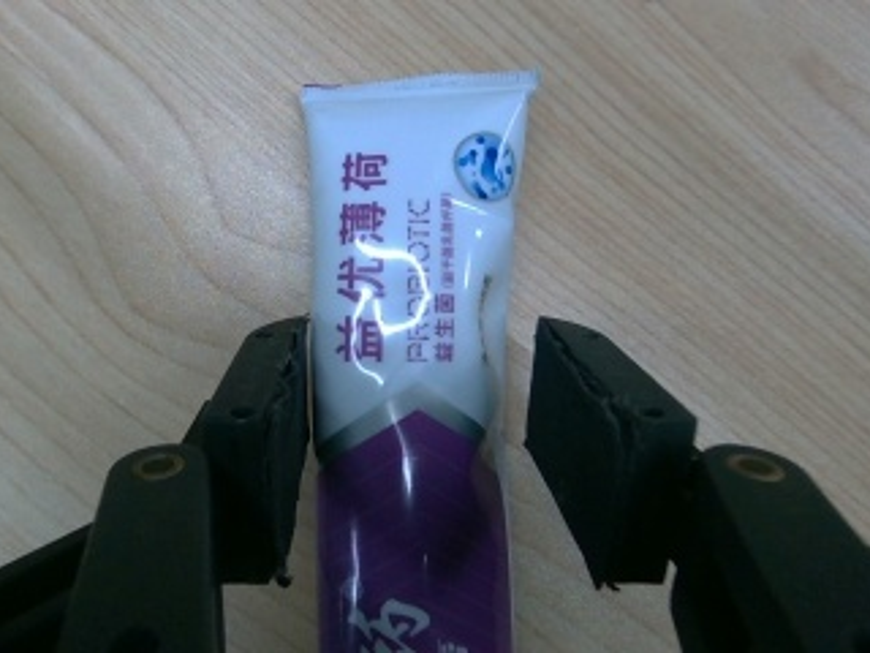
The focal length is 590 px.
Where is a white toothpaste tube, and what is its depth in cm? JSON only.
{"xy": [414, 140], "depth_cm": 10.8}
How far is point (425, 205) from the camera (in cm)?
10.5
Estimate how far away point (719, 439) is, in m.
0.121
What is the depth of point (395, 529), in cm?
9.0
